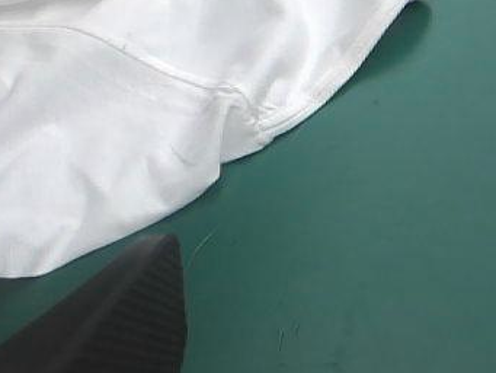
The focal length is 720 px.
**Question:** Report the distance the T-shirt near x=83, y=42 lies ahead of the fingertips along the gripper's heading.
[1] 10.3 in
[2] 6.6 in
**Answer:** [1] 10.3 in

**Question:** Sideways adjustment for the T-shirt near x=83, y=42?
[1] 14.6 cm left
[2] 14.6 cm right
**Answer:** [1] 14.6 cm left

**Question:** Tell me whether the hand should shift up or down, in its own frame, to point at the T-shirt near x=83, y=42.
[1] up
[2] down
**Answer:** [2] down

